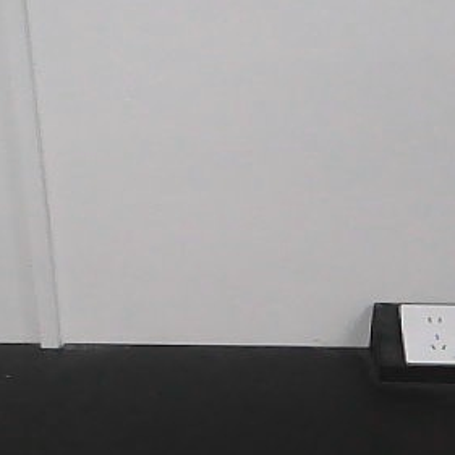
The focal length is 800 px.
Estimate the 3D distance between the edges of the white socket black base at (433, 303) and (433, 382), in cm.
10.4
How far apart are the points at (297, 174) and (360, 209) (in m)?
0.092
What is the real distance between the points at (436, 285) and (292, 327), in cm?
19.6
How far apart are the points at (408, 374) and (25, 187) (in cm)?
53.1
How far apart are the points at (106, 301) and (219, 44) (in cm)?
36.4
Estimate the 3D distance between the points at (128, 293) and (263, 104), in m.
0.306
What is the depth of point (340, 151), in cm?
96.9
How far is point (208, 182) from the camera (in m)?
0.996
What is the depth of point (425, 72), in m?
0.930
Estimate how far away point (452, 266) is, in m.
1.030
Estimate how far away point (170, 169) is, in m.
0.989
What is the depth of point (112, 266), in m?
1.044
